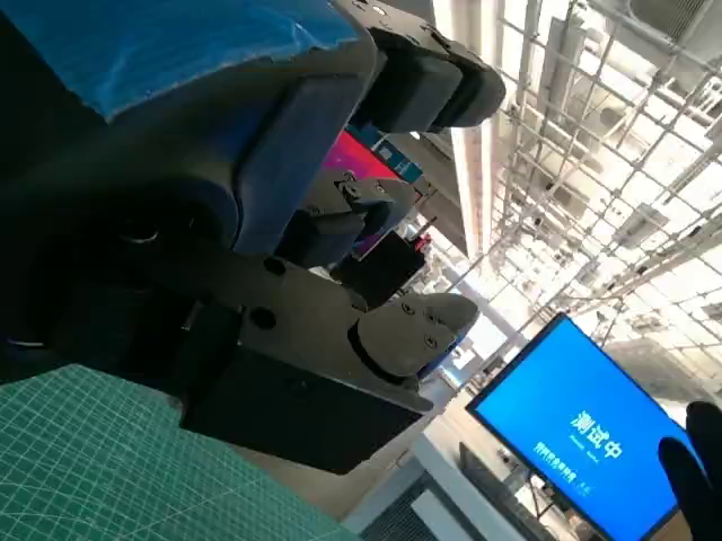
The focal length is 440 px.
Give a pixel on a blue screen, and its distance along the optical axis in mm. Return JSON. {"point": [587, 441], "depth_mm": 1040}
